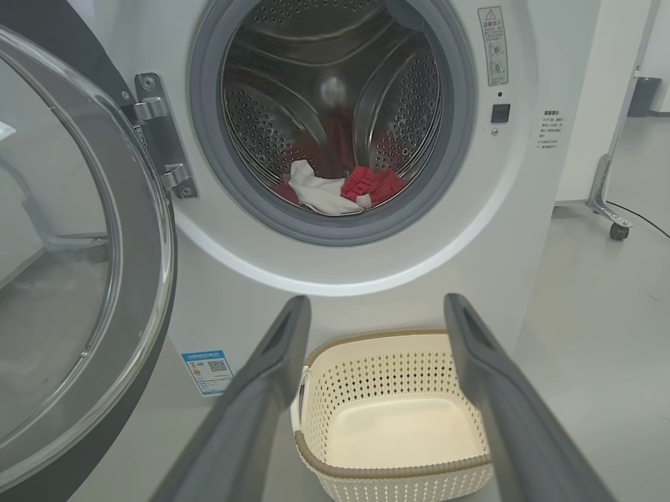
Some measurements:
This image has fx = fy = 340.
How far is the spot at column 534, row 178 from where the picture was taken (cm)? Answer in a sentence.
From the viewpoint of this photo, the spot at column 534, row 178 is 42.3cm away.
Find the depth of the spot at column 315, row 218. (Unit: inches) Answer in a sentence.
The spot at column 315, row 218 has a depth from the camera of 18.8in.
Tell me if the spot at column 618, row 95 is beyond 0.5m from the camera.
yes
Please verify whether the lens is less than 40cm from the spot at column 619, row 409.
no
